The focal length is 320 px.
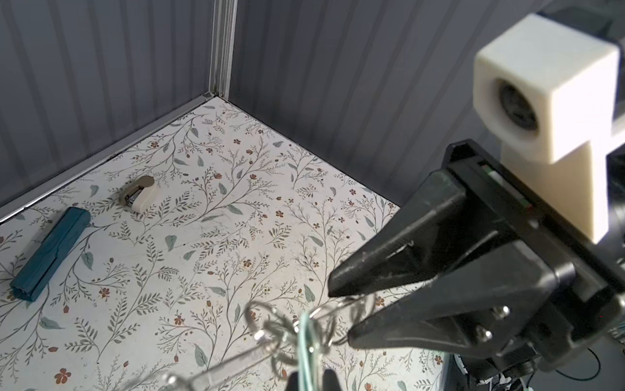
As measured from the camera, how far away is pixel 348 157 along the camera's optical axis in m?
0.84

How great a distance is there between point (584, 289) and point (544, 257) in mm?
18

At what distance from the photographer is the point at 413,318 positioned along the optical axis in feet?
0.46

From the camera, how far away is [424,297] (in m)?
0.14

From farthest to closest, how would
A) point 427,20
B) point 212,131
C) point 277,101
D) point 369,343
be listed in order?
point 277,101, point 212,131, point 427,20, point 369,343

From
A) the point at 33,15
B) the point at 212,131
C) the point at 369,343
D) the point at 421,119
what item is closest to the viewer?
the point at 369,343

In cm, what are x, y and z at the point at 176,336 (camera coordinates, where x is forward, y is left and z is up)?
(46.2, 19.6, -19.0)

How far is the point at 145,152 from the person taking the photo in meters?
0.66

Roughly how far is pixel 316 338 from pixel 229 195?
1.996 feet

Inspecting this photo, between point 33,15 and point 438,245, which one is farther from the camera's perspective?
point 33,15

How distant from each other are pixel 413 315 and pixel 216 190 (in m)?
0.57

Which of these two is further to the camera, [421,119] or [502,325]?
[421,119]

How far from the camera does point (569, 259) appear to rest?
0.436 feet

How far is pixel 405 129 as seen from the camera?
0.73m

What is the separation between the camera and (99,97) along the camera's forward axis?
596 mm

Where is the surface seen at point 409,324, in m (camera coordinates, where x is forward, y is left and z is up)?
(0.150, -0.045, -0.056)

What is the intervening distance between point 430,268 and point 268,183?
54.8 cm

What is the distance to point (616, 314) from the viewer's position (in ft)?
0.40

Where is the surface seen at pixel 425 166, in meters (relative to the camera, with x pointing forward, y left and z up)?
(0.749, -0.259, 0.061)

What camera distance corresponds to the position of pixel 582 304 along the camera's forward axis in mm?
132

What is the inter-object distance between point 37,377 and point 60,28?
17.62 inches

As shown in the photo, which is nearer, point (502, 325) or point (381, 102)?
point (502, 325)

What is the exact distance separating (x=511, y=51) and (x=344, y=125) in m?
0.70
